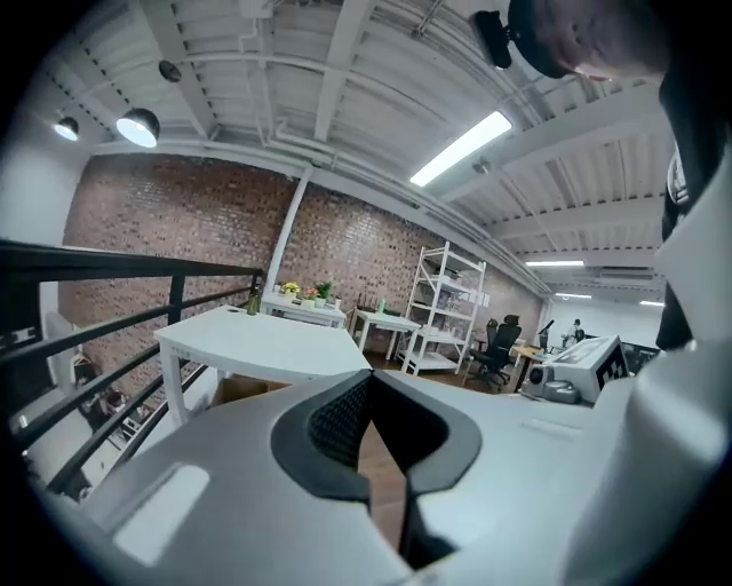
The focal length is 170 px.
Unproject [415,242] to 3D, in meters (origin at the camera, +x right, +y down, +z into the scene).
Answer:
(0.642, -0.613, 2.188)

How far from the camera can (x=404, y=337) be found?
2.056m

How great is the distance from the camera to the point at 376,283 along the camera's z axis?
81.53 inches

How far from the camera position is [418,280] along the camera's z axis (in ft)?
7.195

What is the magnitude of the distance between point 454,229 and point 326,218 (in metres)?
1.816

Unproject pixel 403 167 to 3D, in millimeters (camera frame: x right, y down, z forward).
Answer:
(490, -1639, 2040)

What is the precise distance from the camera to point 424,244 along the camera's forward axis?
222.7cm

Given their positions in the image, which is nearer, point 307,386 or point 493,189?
point 307,386

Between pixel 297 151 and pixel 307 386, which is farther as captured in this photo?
pixel 297 151

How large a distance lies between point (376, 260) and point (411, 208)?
34.08 inches

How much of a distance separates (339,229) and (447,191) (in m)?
1.597

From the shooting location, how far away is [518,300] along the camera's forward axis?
2609 mm

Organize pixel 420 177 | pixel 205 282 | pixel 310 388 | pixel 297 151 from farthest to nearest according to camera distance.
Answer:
1. pixel 420 177
2. pixel 297 151
3. pixel 205 282
4. pixel 310 388

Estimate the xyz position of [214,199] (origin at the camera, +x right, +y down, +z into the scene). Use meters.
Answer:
(-1.770, -1.033, 1.486)

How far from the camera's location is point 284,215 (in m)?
1.727

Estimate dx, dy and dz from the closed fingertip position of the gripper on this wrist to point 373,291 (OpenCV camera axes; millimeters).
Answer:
(70, -20, 1952)

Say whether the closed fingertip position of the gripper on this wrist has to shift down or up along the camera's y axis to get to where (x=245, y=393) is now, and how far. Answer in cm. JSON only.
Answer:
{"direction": "down", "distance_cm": 42.8}

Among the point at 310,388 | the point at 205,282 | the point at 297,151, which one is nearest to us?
the point at 310,388

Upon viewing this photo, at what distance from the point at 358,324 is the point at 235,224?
1811 mm

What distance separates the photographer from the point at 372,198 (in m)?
2.010

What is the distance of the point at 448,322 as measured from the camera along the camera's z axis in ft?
6.782

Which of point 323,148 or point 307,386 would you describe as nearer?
point 307,386

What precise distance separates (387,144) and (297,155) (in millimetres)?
1087

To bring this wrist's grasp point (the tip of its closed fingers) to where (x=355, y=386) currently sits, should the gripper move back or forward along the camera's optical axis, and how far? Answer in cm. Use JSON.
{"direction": "back", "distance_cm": 2.2}

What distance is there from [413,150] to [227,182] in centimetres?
225.0

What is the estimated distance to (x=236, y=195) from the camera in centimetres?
155.9

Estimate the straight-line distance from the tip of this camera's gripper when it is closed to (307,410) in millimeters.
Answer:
60
